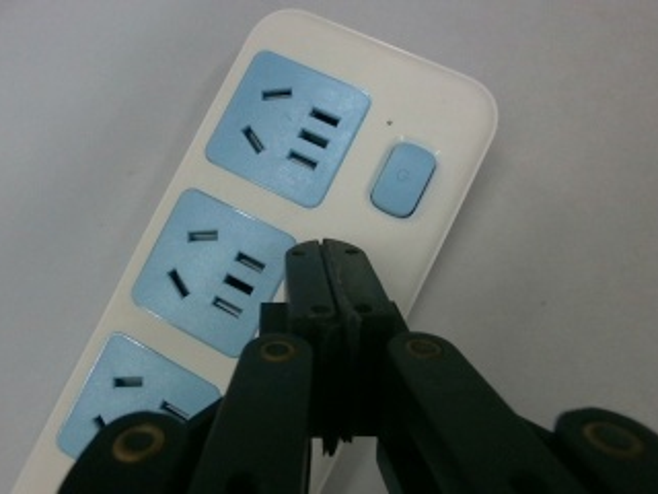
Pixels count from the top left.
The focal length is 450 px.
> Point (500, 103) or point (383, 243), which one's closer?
Point (383, 243).
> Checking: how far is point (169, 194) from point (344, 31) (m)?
0.06 metres.
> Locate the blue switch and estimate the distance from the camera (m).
(404, 178), 0.11 metres
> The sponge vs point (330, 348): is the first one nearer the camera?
Not in the image.
